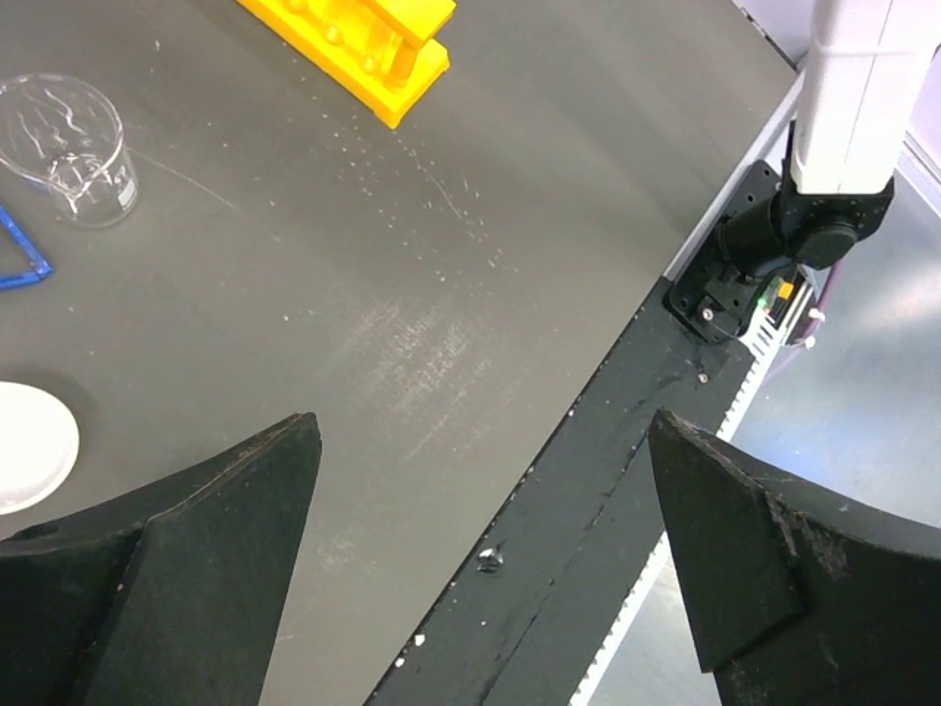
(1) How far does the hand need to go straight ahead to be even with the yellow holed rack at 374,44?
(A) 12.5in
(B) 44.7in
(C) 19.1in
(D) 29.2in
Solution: A
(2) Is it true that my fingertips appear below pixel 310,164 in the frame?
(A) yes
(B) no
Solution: A
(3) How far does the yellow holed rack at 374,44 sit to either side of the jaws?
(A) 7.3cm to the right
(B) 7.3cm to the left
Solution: B
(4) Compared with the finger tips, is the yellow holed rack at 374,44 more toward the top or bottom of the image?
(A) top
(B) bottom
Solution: A
